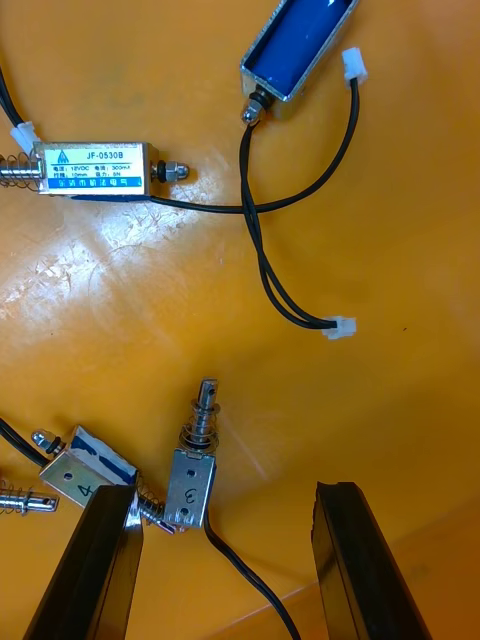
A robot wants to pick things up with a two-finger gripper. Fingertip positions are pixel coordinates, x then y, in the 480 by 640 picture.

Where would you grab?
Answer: [[143, 435], [248, 451]]

